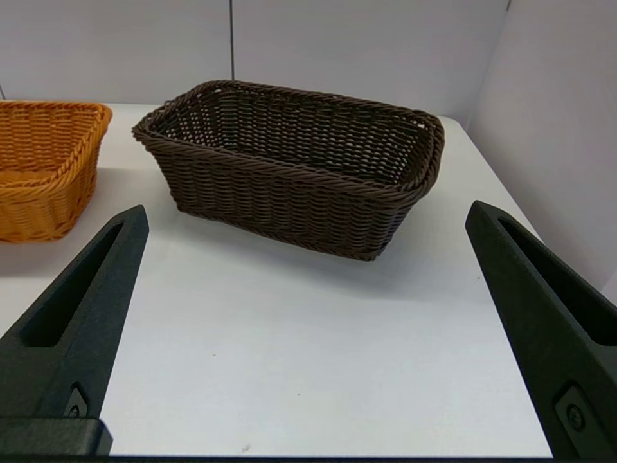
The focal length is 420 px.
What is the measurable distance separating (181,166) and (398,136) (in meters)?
0.239

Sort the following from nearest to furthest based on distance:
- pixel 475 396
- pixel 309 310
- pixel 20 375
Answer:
pixel 20 375, pixel 475 396, pixel 309 310

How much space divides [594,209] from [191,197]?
40.4 cm

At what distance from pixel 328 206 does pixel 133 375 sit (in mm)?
198

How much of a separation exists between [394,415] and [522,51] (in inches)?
20.19

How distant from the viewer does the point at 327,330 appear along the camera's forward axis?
0.328 metres

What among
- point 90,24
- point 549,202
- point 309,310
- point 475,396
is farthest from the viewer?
point 90,24

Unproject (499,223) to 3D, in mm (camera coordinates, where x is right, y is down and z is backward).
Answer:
(48, -2, -111)

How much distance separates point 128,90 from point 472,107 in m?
0.569

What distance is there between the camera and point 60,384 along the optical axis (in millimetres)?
66

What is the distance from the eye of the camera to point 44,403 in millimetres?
61

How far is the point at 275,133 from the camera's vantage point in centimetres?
51.3

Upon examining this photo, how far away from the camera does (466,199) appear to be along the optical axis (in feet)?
1.607

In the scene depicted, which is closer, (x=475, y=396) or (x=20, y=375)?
(x=20, y=375)

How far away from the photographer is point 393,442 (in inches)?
10.33

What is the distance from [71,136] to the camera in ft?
1.517

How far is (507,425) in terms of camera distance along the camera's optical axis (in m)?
0.278

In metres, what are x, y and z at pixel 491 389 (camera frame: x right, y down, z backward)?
(0.125, 0.109, -0.299)

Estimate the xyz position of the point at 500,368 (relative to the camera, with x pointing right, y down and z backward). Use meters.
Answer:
(0.137, 0.099, -0.314)

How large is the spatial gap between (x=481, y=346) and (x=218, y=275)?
22.0 centimetres

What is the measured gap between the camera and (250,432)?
0.846 feet

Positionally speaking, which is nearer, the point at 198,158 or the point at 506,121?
the point at 198,158

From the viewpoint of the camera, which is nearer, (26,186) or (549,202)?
(26,186)
